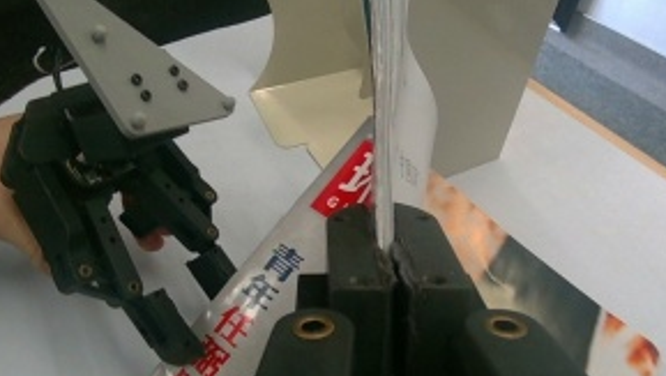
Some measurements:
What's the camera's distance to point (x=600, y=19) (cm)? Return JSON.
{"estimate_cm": 179.0}
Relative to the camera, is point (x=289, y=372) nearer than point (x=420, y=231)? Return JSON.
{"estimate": true}
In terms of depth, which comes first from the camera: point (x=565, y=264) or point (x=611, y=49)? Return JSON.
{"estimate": "point (x=565, y=264)"}
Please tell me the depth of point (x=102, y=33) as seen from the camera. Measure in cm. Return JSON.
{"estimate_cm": 19.7}
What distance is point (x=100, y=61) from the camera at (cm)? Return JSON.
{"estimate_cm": 19.7}
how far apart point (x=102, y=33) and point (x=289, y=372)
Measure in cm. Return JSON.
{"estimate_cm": 17.9}
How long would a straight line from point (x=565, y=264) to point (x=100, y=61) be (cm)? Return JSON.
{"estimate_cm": 30.3}
